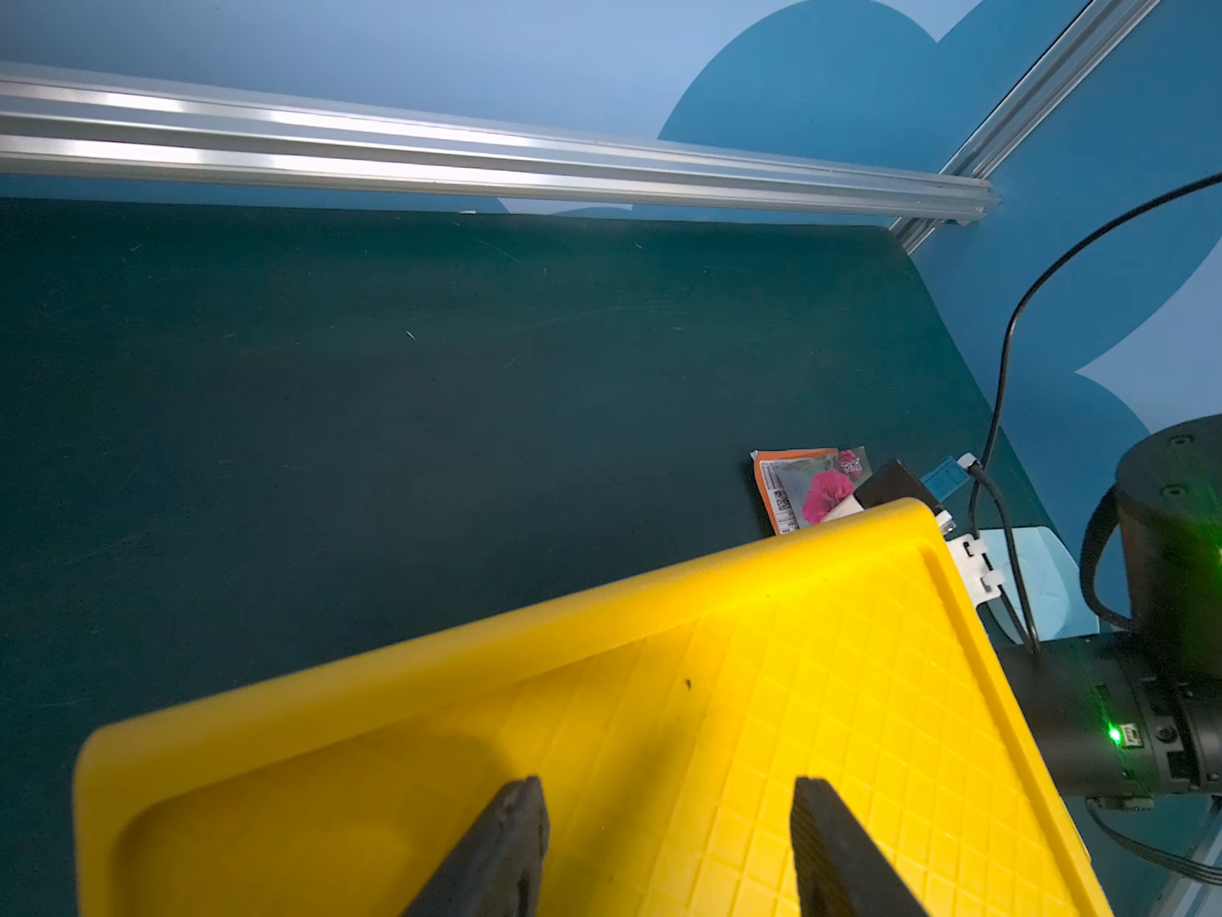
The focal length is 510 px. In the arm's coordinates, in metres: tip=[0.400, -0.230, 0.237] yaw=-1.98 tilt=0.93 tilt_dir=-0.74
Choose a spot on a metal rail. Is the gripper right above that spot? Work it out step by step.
Metal rail: at (208, 144)
Spot straight below the gripper: (627, 759)
Error right in the picture ≈ -0.197 m
Error up in the picture ≈ 0.272 m
Picture right, in the arm's axes = (cos(yaw), sin(yaw)) = (cos(-1.98), sin(-1.98)) = (-0.398, -0.917)
Picture up, in the arm's axes = (-sin(yaw), cos(yaw)) = (0.917, -0.398)
Move = error right × picture right + error up × picture up = -0.197 × (-0.398, -0.917) + 0.272 × (0.917, -0.398) = (0.328, 0.072) m
Target = tip + move = (0.400, -0.230) + (0.328, 0.072) = (0.728, -0.158) m
Distance to move = √(0.328² + 0.072²) = 0.336 m
Lined up (within 0.02 m)? 0.336 ≥ 0.02, so no
